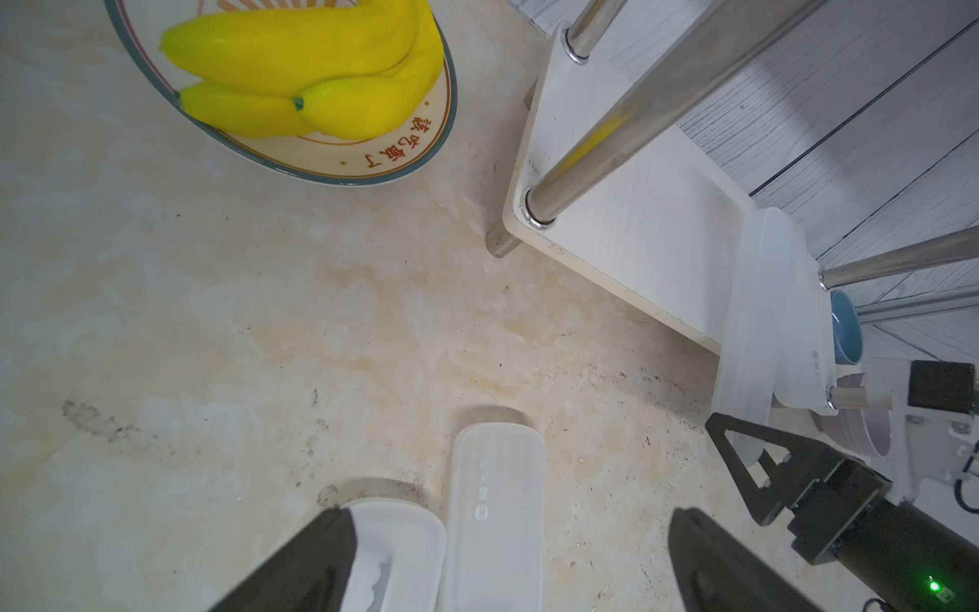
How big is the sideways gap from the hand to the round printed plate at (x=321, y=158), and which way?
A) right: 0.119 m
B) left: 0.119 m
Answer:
B) left: 0.119 m
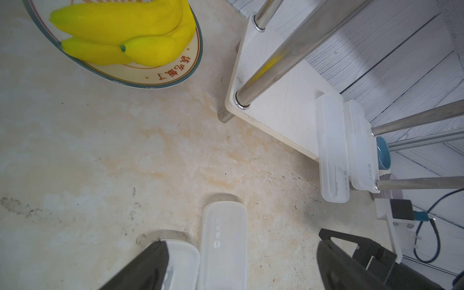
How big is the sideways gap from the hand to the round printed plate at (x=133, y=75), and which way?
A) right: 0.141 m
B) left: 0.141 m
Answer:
B) left: 0.141 m
